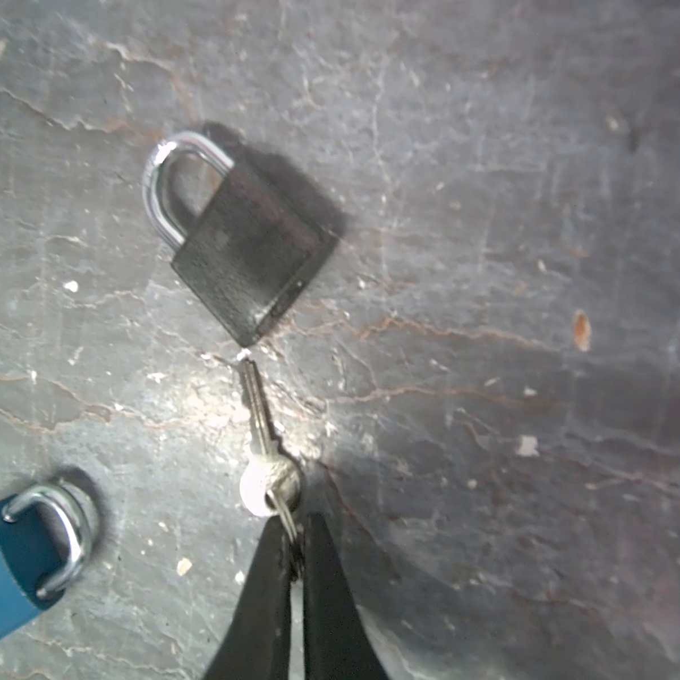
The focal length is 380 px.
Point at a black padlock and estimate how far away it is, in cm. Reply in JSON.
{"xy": [251, 253], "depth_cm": 8.6}
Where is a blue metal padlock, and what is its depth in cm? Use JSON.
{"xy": [6, 570], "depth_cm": 12.2}
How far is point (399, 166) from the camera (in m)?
0.086
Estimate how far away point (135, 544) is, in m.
0.122
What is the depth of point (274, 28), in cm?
9.3
